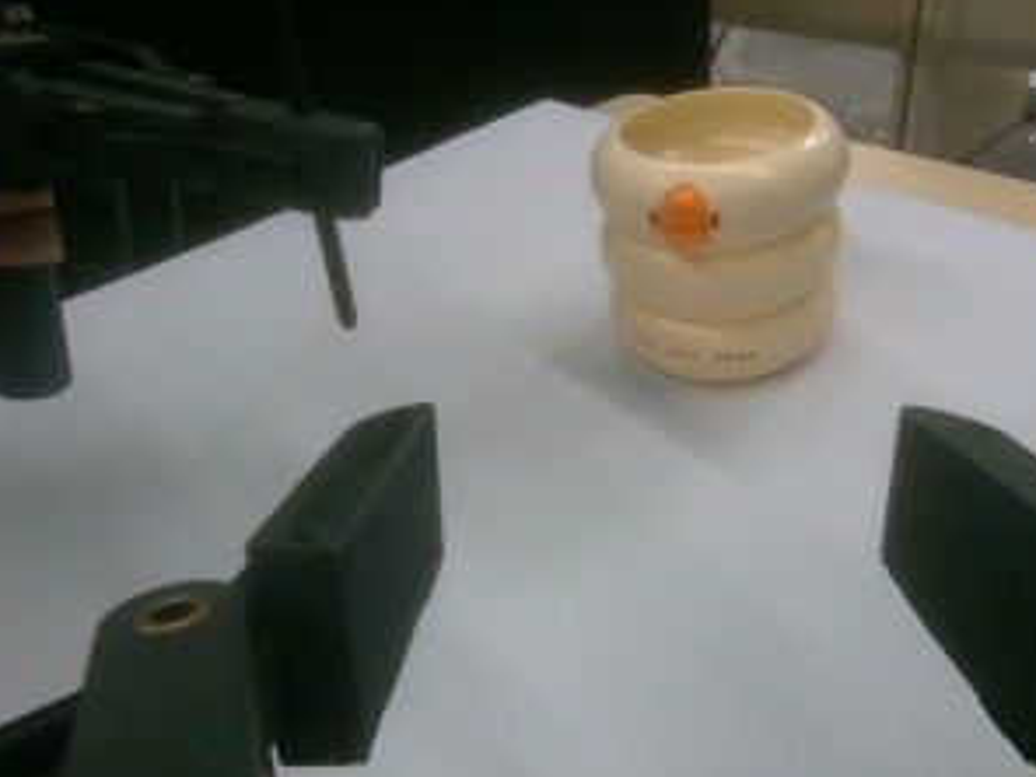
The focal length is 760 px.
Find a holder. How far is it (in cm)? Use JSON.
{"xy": [719, 236], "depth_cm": 27.7}
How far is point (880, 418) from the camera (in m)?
0.303
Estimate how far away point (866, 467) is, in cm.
28.5
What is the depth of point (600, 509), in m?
0.285
